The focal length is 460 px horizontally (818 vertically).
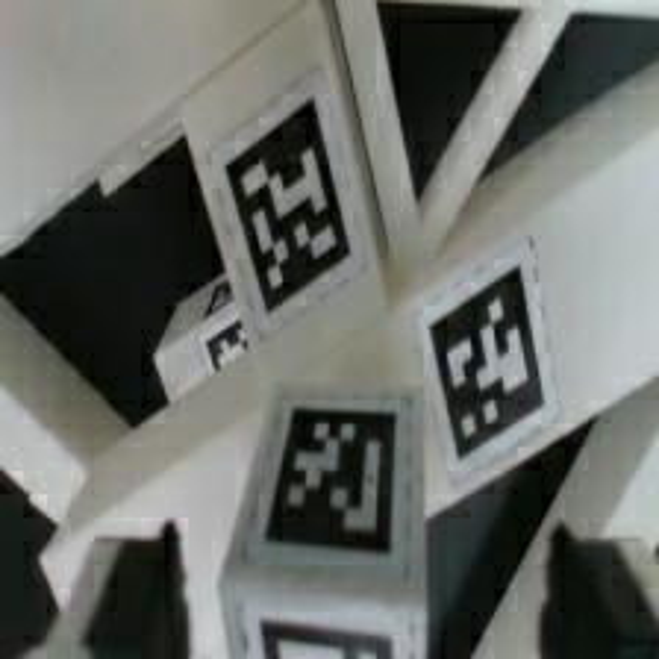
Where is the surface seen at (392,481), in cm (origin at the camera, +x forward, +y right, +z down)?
(7.8, 1.0, 1.5)

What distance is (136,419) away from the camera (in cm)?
21.5

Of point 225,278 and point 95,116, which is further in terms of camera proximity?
point 225,278

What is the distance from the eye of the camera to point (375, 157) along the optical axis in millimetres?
103

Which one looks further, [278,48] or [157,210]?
[157,210]

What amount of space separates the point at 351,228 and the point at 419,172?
0.339ft

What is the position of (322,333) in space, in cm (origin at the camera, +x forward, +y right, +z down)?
(10.4, -0.3, 0.1)

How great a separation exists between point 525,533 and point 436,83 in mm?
128

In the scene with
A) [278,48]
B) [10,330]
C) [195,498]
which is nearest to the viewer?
[278,48]

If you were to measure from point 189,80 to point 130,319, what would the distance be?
0.427 feet

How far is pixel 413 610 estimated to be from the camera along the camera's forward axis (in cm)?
6.5

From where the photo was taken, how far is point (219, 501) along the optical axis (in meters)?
0.12

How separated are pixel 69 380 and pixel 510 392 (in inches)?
7.09

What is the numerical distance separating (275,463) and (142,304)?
14.4cm

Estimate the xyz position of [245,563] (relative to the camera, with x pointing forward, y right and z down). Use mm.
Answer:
(71, -14, 21)

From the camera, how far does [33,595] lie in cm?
23.4

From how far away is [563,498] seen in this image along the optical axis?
216 millimetres

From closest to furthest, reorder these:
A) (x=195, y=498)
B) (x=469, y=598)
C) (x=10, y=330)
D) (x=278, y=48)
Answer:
(x=278, y=48) < (x=195, y=498) < (x=10, y=330) < (x=469, y=598)

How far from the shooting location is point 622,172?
9.5 cm

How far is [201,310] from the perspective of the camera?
187 mm

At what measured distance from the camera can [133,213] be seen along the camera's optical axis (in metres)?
0.20

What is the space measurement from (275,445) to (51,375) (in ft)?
0.50
